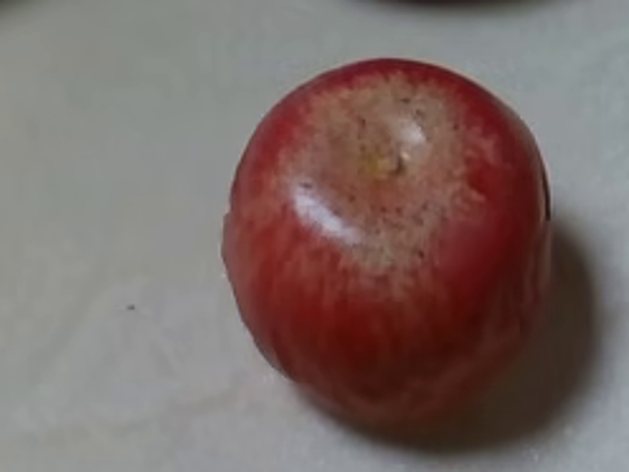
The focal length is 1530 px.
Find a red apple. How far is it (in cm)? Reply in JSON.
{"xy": [391, 232], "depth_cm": 31.5}
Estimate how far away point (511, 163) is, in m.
0.327
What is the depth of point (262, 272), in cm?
32.0
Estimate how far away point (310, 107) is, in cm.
33.0
